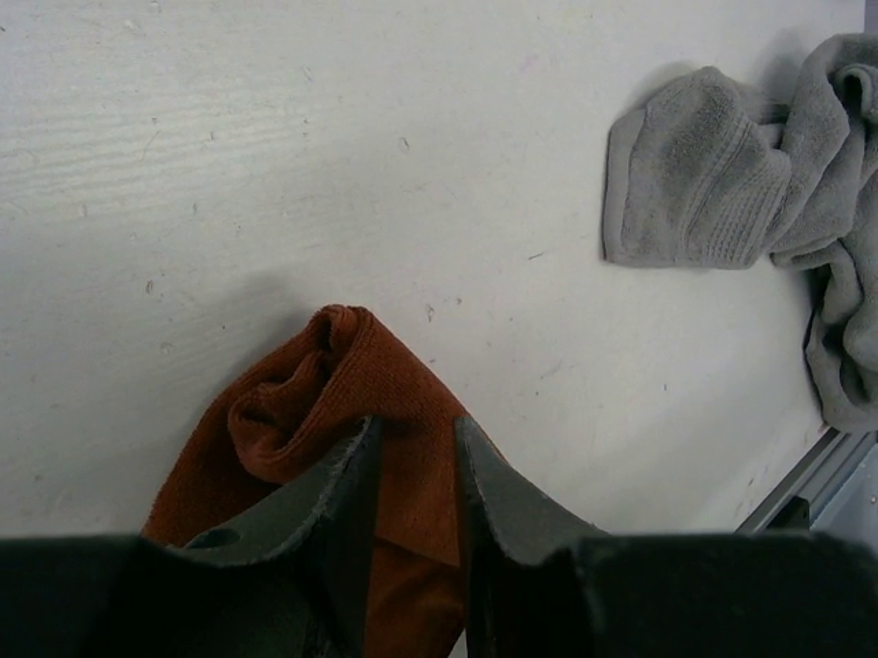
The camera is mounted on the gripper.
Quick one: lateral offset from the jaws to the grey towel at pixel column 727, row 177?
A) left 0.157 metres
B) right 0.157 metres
B
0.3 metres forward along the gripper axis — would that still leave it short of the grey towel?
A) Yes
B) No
B
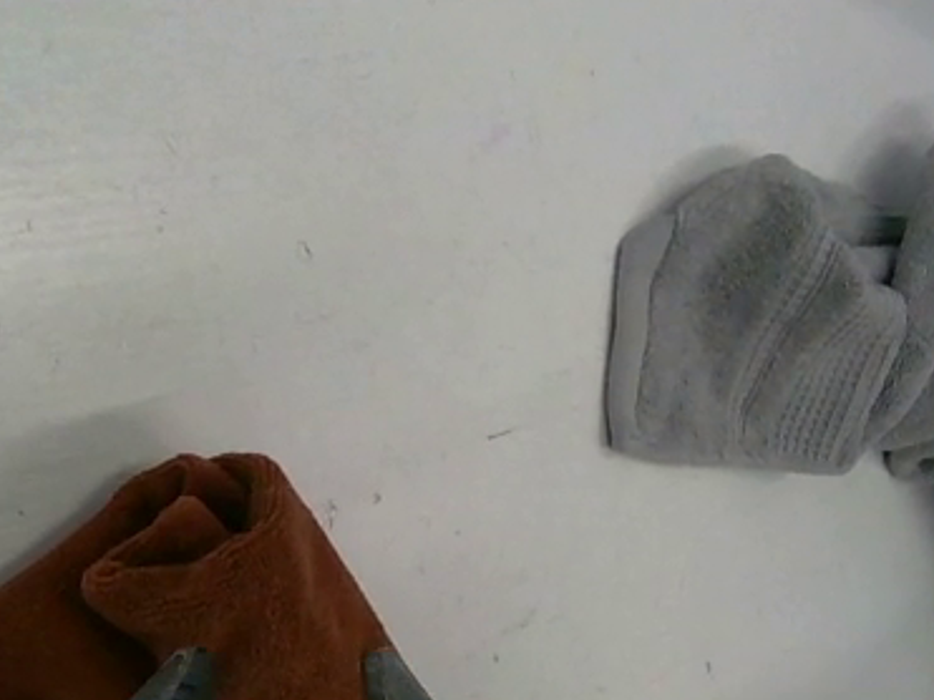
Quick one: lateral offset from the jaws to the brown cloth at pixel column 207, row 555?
Left 0.019 metres
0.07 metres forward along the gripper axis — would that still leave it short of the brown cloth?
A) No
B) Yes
A
